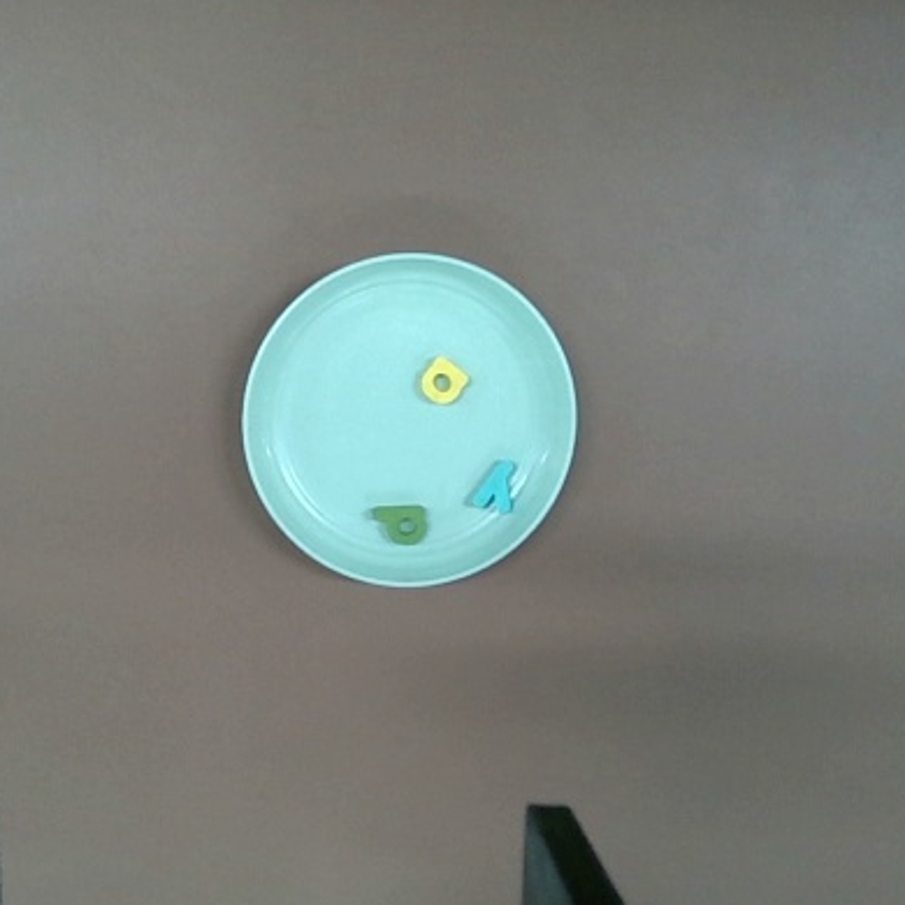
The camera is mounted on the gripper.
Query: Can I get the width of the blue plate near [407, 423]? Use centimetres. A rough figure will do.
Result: Maybe 20 cm.
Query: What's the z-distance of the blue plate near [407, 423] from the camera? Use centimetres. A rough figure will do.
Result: Estimated at 55 cm.
